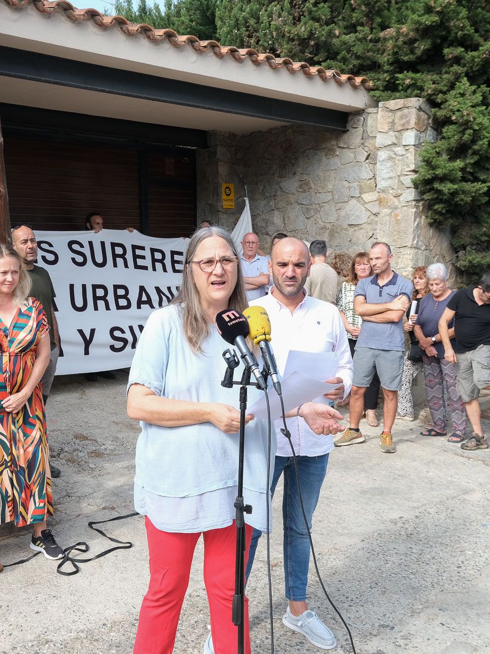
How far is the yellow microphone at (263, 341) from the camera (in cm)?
219.9
